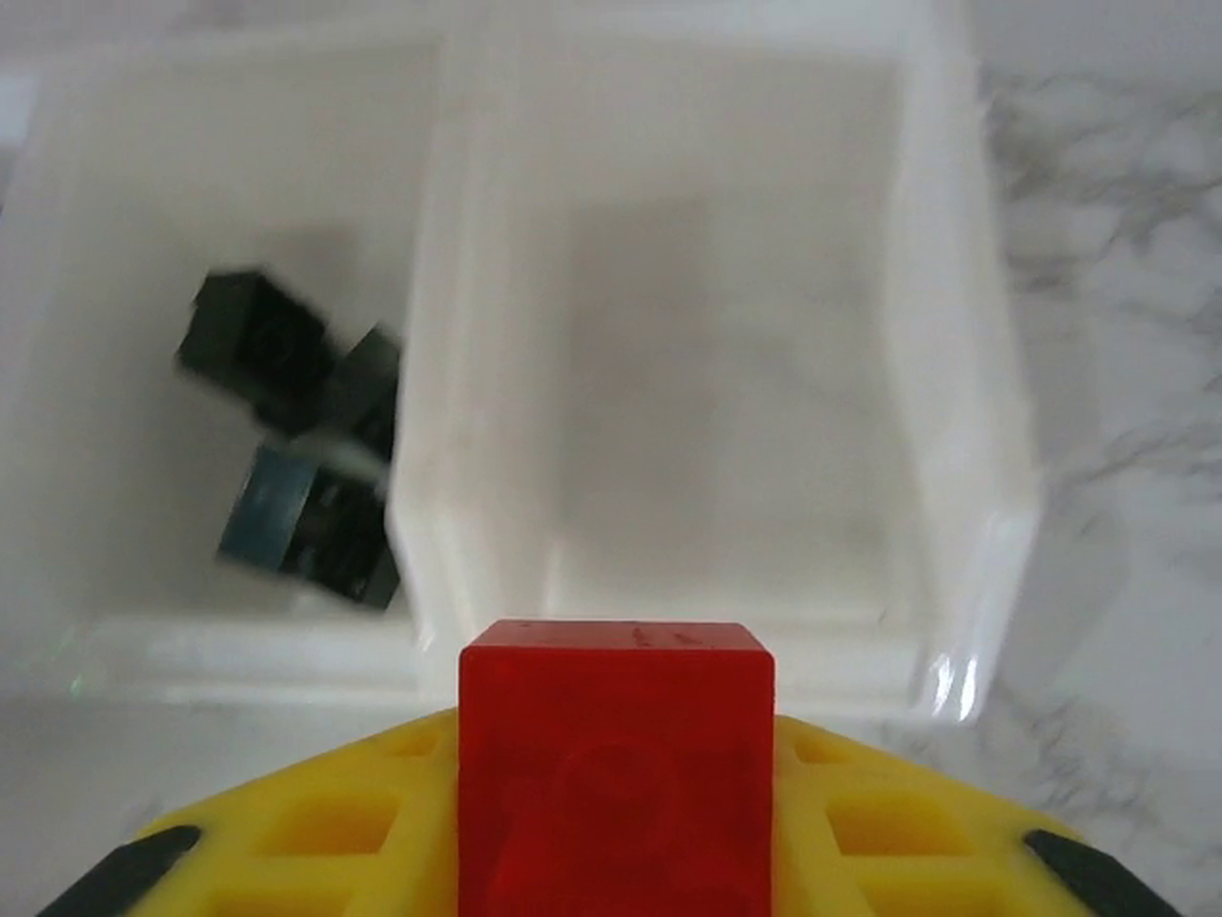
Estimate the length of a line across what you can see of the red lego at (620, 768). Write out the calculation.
Real size ≈ 2.8 cm
Endpoints: (461, 768), (772, 768)
Apparent size = 772 − 461 = 311 px
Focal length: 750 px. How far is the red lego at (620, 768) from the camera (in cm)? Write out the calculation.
Depth = focal length × real size / apparent size = 750 × 2.8 / 311 = 6.8 cm
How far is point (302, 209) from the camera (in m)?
0.266
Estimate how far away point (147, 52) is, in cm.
21.1
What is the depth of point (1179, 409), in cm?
21.9
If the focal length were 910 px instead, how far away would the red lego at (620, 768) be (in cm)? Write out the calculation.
Depth = focal length × real size / apparent size = 910 × 2.8 / 311 = 8.2 cm
